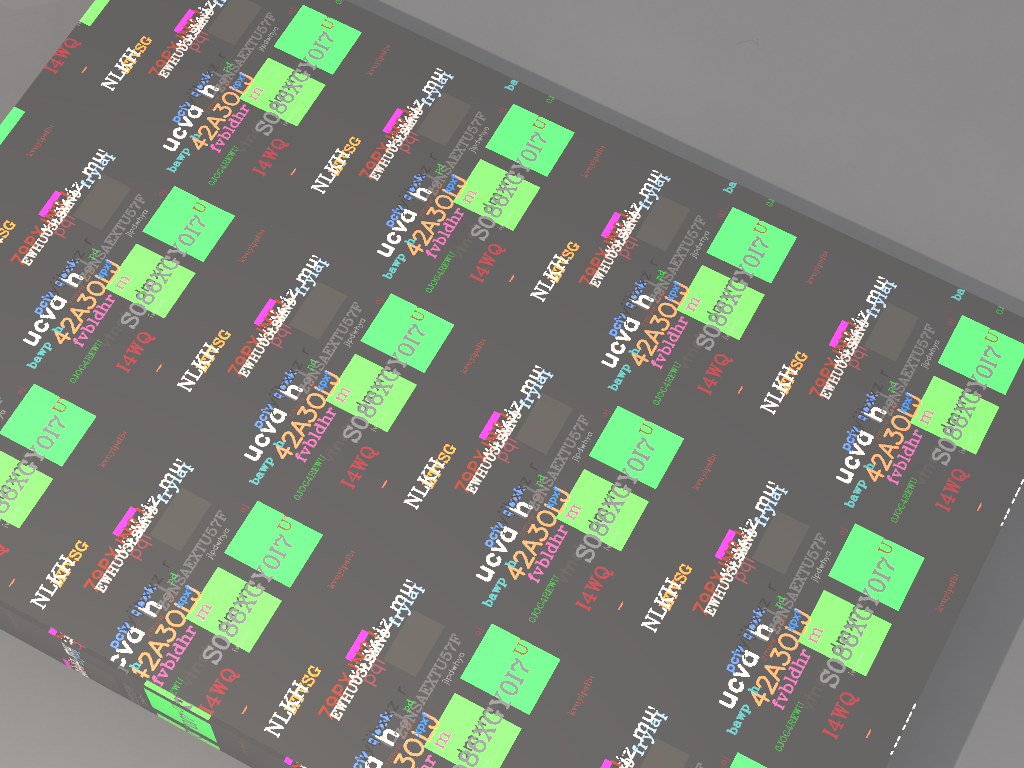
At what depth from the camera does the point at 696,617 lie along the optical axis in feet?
1.530

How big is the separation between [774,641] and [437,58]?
0.538ft

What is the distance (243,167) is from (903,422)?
0.163 meters

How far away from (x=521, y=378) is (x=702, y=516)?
5.1 cm

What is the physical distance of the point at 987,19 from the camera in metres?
0.562

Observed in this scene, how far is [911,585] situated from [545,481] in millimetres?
82

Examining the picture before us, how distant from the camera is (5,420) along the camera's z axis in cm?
48.4

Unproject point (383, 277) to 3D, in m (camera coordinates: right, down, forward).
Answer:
(-0.029, -0.024, 0.500)

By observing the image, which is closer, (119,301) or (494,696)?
(494,696)

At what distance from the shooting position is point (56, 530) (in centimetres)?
47.3

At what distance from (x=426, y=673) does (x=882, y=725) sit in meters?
0.096

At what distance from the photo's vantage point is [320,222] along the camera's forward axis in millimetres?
506

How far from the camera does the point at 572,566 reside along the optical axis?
1.545 ft

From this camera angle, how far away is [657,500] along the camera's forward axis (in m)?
0.478

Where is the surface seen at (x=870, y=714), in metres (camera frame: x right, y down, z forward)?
(0.075, 0.069, 0.458)

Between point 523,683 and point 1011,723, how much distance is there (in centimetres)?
11.1

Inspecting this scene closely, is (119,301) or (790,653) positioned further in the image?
(119,301)

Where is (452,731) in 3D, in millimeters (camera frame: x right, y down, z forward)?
(-12, 72, 455)

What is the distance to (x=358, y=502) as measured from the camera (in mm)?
477

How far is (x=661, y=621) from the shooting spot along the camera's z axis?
466 mm
